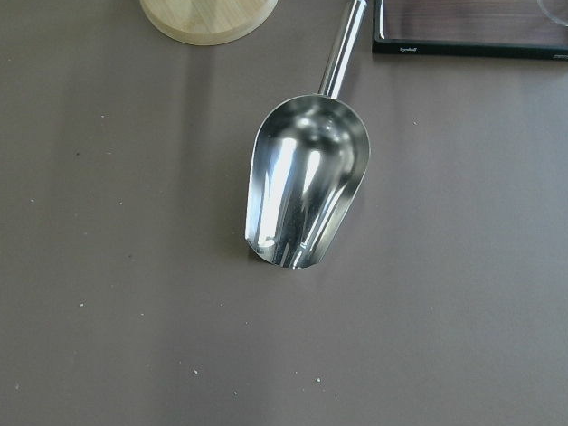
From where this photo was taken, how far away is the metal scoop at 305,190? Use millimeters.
363 millimeters
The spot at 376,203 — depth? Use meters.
0.379 meters
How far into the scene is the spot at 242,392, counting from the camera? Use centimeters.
34.8 centimeters
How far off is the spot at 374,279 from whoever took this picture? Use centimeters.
36.4 centimeters
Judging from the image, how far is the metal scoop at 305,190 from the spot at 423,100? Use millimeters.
149 millimeters
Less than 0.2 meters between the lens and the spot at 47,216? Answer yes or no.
no
